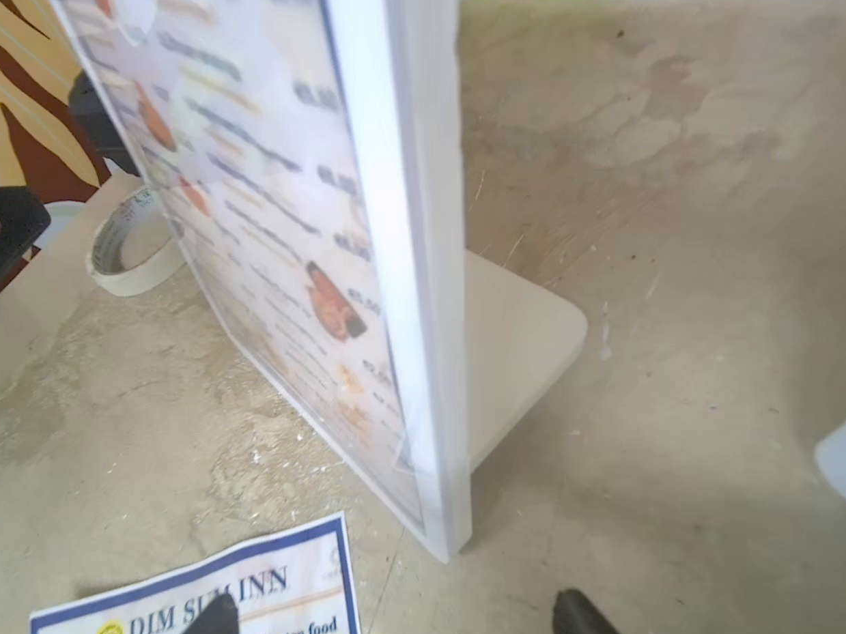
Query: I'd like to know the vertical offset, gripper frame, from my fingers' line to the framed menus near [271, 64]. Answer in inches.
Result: up 3.7 inches
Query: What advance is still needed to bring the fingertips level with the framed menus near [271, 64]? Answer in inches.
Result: ~0.9 inches
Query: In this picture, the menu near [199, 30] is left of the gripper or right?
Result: left
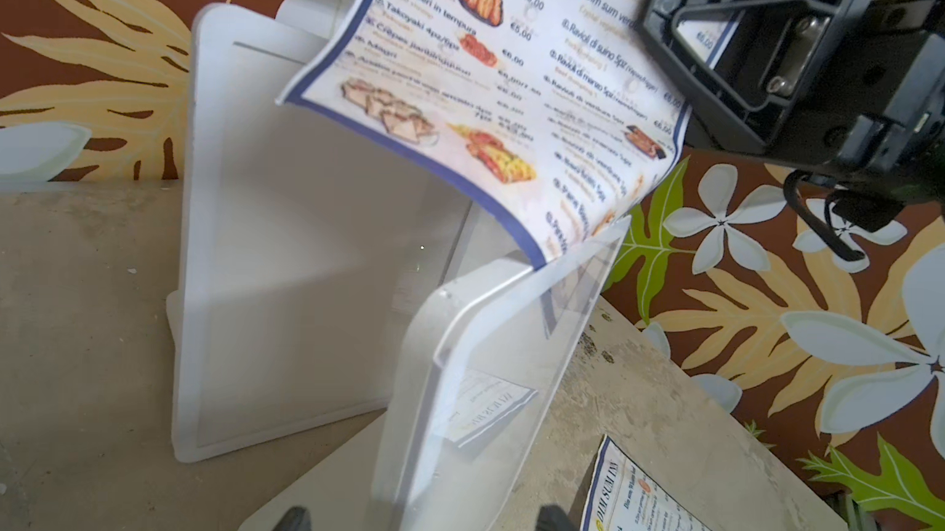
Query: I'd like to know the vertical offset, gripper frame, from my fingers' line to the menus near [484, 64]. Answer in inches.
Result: up 3.6 inches
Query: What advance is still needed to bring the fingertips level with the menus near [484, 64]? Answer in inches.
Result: ~4.6 inches
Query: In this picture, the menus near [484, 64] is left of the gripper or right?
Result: right
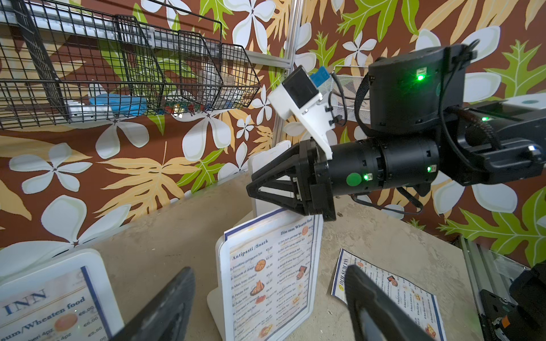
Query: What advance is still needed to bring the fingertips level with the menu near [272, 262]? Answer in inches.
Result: ~4.2 inches
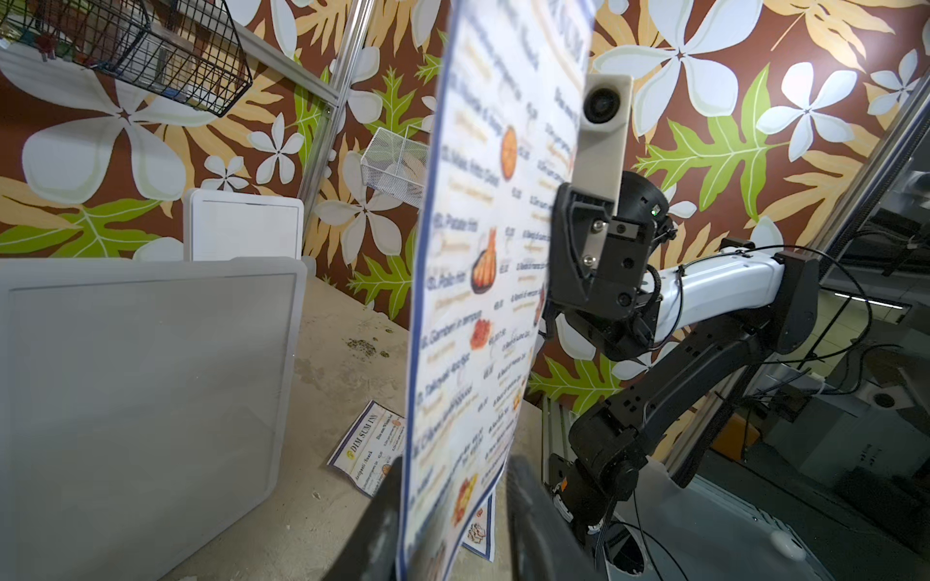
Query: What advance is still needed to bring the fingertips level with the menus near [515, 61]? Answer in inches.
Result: ~0.5 inches
